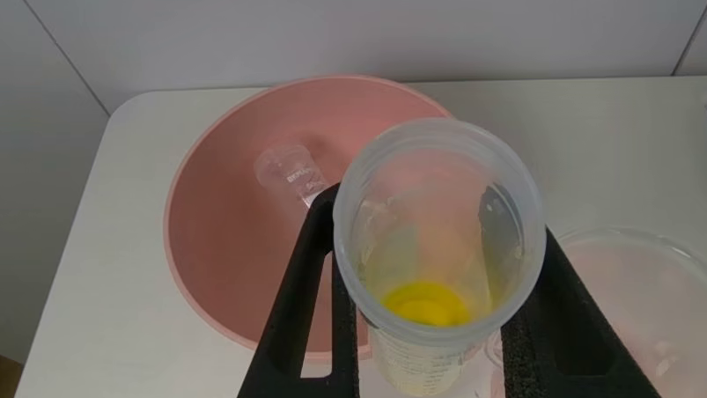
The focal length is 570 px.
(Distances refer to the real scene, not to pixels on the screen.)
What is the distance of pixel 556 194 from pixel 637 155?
58 mm

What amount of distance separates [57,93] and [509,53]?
31.2 centimetres

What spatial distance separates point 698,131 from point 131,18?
356mm

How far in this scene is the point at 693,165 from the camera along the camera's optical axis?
13.10 inches

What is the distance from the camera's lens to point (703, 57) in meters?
0.362

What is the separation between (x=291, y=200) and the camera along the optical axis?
293 mm

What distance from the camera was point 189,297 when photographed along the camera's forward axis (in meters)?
0.242

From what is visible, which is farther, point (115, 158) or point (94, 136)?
point (94, 136)

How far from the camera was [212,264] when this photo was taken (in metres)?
0.283

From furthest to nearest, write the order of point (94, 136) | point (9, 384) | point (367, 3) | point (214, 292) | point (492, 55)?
point (9, 384), point (94, 136), point (492, 55), point (367, 3), point (214, 292)

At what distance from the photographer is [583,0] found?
1.083 ft

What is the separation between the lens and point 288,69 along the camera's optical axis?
0.388 m

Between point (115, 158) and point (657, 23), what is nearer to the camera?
point (657, 23)

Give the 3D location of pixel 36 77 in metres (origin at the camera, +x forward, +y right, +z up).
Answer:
(0.396, -0.215, 0.082)

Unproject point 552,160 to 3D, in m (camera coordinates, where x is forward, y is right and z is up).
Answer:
(0.346, 0.123, 0.023)

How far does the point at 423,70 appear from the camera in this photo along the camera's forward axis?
0.384m

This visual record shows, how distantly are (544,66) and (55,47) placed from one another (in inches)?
12.52

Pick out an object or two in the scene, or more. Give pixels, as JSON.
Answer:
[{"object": "beaker", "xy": [422, 306]}, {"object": "clear tube", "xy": [288, 173]}]
